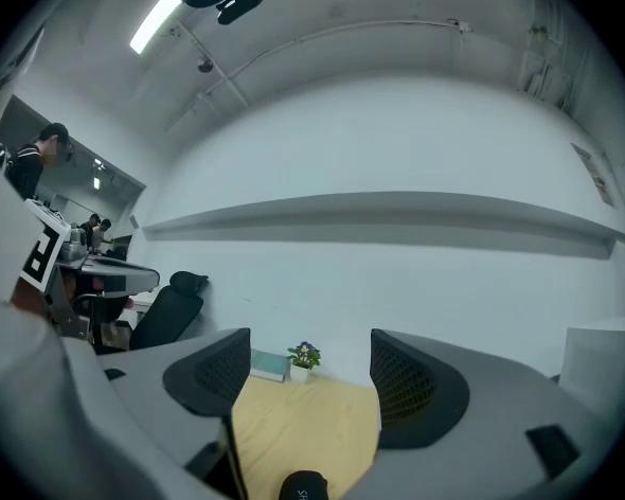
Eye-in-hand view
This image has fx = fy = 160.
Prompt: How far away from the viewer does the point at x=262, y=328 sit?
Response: Estimated at 73.0 cm.

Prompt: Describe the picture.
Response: A wide-angle view shows two dark gripper fingers over a light wooden table with a small potted plant and a book-like object, with a white wall behind and an office chair, desk and people at the left.

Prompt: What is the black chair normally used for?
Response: Sitting on

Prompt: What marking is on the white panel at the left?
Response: It has a bold black-and-white square marker pattern.

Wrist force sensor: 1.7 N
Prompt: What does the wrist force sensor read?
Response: 1.7 N

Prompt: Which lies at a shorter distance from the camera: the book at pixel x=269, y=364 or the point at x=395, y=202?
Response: The book at pixel x=269, y=364 sits closer.

